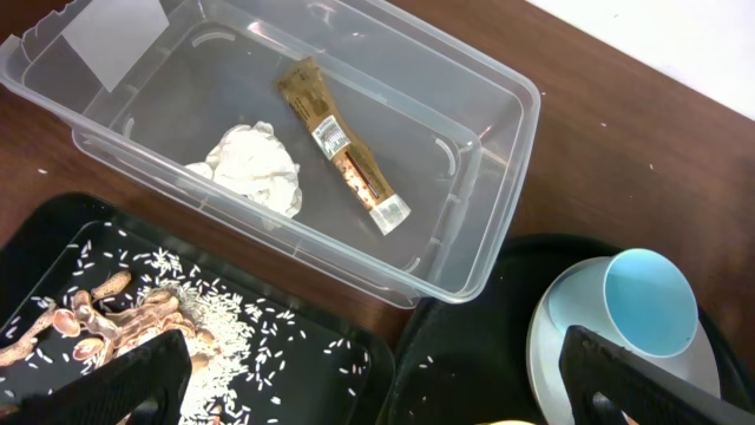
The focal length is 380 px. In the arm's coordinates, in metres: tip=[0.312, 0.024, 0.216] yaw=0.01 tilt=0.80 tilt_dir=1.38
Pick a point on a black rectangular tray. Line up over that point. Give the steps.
Black rectangular tray: at (313, 388)
Going straight down, the gripper lands at: (318, 344)
Error right in the picture: about -0.002 m
Error up in the picture: about -0.032 m
Picture right, in the arm's axes = (cos(yaw), sin(yaw)) = (cos(0.01), sin(0.01)) = (1.000, 0.010)
Picture up, in the arm's axes = (-sin(yaw), cos(yaw)) = (-0.010, 1.000)
Move = error right * picture right + error up * picture up = -0.002 * (1.000, 0.010) + (-0.032) * (-0.010, 1.000) = (-0.002, -0.032) m
New position = tip + move = (0.312, 0.024) + (-0.002, -0.032) = (0.310, -0.008) m
Distance to move = sqrt((-0.002)^2 + (-0.032)^2) = 0.032 m
Lined up already (within 0.02 m)? 0.032 >= 0.02, so no
